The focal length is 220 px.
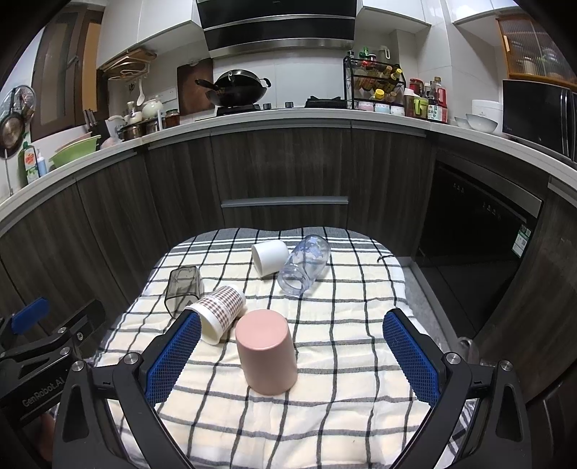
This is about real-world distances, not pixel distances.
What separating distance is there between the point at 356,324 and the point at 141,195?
3.477 ft

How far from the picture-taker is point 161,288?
425 mm

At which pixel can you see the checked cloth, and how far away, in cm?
(324, 397), 24.1 cm

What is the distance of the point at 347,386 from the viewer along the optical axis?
0.251 meters

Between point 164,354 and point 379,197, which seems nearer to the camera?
point 164,354

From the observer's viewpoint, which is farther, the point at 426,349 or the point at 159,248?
the point at 159,248

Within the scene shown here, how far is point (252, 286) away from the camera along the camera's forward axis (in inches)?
17.11

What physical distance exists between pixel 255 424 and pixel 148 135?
1114 mm

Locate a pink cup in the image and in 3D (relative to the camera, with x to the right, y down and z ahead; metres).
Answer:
(267, 352), at (-0.026, 0.104, 0.204)

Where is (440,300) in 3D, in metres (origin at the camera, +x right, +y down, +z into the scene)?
(0.668, 0.237, 0.824)

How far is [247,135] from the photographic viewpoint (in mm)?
818

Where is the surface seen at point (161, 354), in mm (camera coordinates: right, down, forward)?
(-51, 41, 68)

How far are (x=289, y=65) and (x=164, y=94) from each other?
34.90 inches

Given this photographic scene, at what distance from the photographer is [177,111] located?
1.114 metres

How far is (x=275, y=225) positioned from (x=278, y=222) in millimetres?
23

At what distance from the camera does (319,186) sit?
0.941m

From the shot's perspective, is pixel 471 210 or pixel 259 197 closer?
pixel 471 210

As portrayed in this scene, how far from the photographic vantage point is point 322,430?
0.200 m

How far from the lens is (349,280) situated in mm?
435
